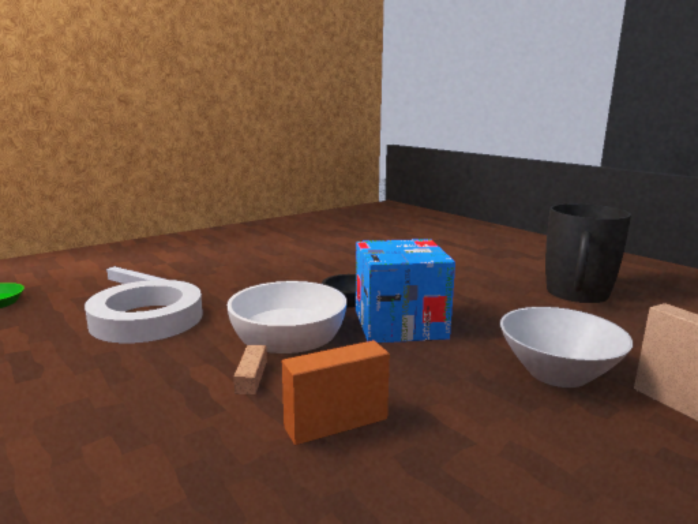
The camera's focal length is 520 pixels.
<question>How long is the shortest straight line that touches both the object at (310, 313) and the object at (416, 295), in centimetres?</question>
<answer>1.7 centimetres</answer>
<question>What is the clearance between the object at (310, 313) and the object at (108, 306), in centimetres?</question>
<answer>4.1 centimetres</answer>
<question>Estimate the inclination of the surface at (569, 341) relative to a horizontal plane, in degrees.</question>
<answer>52 deg</answer>
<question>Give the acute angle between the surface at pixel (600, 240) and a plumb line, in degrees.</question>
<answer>1 deg</answer>
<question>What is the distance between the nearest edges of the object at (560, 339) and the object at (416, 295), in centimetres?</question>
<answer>5.2 centimetres</answer>
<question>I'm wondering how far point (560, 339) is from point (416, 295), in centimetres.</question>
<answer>13.7 centimetres</answer>
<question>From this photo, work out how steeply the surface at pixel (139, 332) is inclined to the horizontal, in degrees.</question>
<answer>90 deg</answer>
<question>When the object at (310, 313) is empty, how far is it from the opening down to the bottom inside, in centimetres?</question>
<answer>2.8 centimetres</answer>
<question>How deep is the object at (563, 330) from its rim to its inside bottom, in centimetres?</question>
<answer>3.7 centimetres</answer>
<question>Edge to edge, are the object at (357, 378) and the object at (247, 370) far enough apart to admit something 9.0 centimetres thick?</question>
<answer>no</answer>
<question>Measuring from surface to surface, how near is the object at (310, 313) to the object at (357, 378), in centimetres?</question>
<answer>9.4 centimetres</answer>
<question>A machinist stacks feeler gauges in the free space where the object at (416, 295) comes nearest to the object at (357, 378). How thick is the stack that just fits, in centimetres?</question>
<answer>10.3 centimetres</answer>
